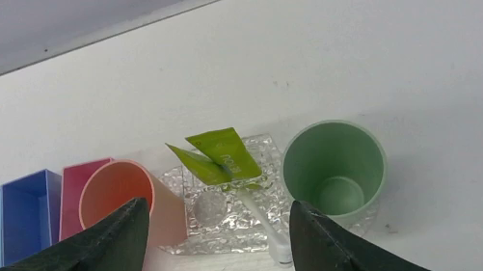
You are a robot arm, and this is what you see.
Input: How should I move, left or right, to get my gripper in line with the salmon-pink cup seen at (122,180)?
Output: Left
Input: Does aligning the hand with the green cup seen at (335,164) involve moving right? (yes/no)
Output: Yes
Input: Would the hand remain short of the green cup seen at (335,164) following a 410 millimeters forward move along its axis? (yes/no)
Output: No
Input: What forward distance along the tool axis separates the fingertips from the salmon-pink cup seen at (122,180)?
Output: 17.1 centimeters
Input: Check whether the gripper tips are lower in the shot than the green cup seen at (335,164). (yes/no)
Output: Yes
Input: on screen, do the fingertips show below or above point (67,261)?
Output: Above
